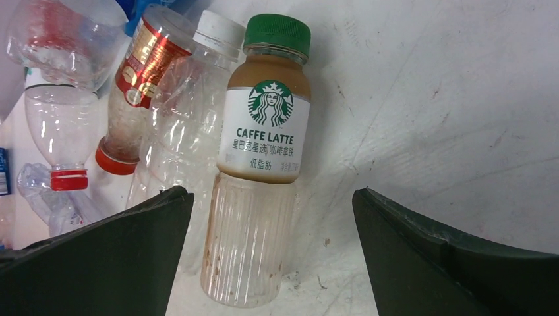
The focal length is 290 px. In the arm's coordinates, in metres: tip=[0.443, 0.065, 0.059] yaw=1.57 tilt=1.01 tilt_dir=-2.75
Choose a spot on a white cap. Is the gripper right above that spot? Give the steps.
White cap: pixel (220, 33)
Spot straight below the gripper: (291, 189)
Offset right in the picture ≈ -0.043 m
Offset up in the picture ≈ 0.098 m
Picture right, in the arm's axes = (cos(yaw), sin(yaw)) = (cos(1.57), sin(1.57)) = (0.001, 1.000)
Picture up, in the arm's axes = (-sin(yaw), cos(yaw)) = (-1.000, 0.001)
Move = offset right × picture right + offset up × picture up = -0.043 × (0.001, 1.000) + 0.098 × (-1.000, 0.001) = (-0.098, -0.043) m
New position = tip + move = (0.443, 0.065) + (-0.098, -0.043) = (0.345, 0.022) m
Distance to move = √((-0.098)² + (-0.043)²) = 0.107 m
Lined up (within 0.02 m)? 0.107 ≥ 0.02, so no
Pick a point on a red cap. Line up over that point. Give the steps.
Red cap: pixel (68, 180)
Spot straight below the gripper: (291, 189)
Offset right in the picture ≈ -0.251 m
Offset up in the picture ≈ -0.001 m
Picture right, in the arm's axes = (cos(yaw), sin(yaw)) = (cos(1.57), sin(1.57)) = (0.001, 1.000)
Picture up, in the arm's axes = (-sin(yaw), cos(yaw)) = (-1.000, 0.001)
Move = offset right × picture right + offset up × picture up = -0.251 × (0.001, 1.000) + (-0.001) × (-1.000, 0.001) = (0.001, -0.251) m
New position = tip + move = (0.443, 0.065) + (0.001, -0.251) = (0.444, -0.186) m
Distance to move = √(0.001² + (-0.251)²) = 0.251 m
Already lined up (within 0.02 m)? 0.251 ≥ 0.02, so no
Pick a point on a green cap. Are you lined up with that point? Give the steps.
Green cap: pixel (276, 29)
Spot straight below the gripper: (291, 189)
Offset right in the picture ≈ -0.002 m
Offset up in the picture ≈ 0.091 m
Picture right, in the arm's axes = (cos(yaw), sin(yaw)) = (cos(1.57), sin(1.57)) = (0.001, 1.000)
Picture up, in the arm's axes = (-sin(yaw), cos(yaw)) = (-1.000, 0.001)
Move = offset right × picture right + offset up × picture up = -0.002 × (0.001, 1.000) + 0.091 × (-1.000, 0.001) = (-0.091, -0.002) m
New position = tip + move = (0.443, 0.065) + (-0.091, -0.002) = (0.352, 0.063) m
Distance to move = √((-0.091)² + (-0.002)²) = 0.091 m
Lined up (within 0.02 m)? 0.091 ≥ 0.02, so no
